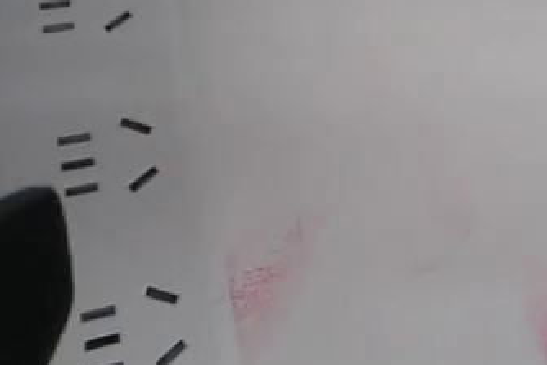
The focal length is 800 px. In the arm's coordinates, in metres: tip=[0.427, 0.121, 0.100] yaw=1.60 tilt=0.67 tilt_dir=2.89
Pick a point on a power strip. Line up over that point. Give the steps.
Power strip: at (33, 58)
Where the gripper would land: (292, 293)
Gap right in the picture ~ -0.072 m
Gap up in the picture ~ 0.056 m
Picture right, in the arm's axes = (cos(yaw), sin(yaw)) = (cos(1.60), sin(1.60)) = (-0.029, 1.000)
Picture up, in the arm's axes = (-sin(yaw), cos(yaw)) = (-1.000, -0.029)
Move = gap right * picture right + gap up * picture up = -0.072 * (-0.029, 1.000) + 0.056 * (-1.000, -0.029) = (-0.054, -0.074) m
Goal = tip + move = (0.427, 0.121) + (-0.054, -0.074) = (0.373, 0.047) m
Length of the move = sqrt((-0.054)**2 + (-0.074)**2) = 0.092 m
Lined up to begin with (within 0.02 m)? 0.092 >= 0.02, so no
